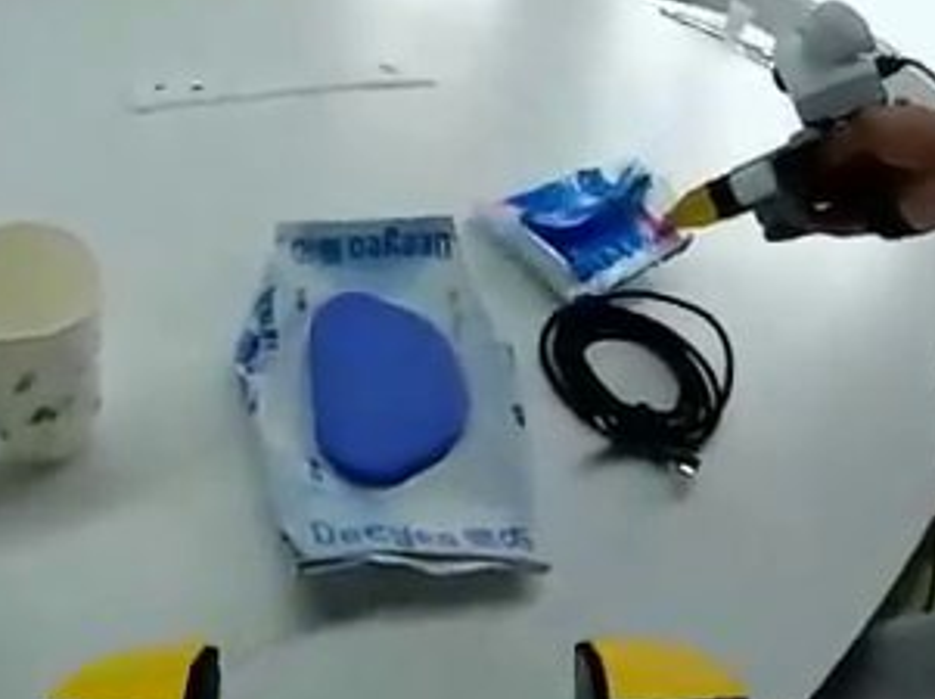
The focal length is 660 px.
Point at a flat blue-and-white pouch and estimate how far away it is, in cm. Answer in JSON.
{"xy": [386, 523], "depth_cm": 24.7}
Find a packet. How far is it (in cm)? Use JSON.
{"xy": [579, 225], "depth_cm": 39.5}
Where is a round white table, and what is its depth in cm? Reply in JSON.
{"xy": [318, 26], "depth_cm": 67.5}
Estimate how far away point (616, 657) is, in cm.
9.7
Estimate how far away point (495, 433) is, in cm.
30.1
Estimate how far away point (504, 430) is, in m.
0.302
